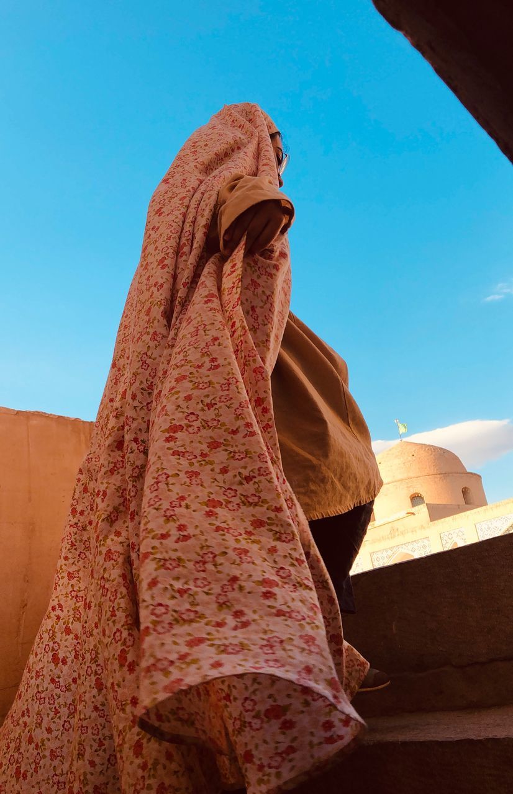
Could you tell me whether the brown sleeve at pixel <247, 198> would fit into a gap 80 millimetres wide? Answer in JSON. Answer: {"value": false}
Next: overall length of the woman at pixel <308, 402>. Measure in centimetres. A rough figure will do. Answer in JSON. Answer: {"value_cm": 151}
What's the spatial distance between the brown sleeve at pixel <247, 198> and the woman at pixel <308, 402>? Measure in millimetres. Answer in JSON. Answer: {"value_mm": 548}
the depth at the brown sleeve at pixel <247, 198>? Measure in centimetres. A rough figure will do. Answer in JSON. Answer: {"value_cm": 179}
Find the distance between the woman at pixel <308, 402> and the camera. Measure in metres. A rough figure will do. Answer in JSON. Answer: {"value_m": 1.92}
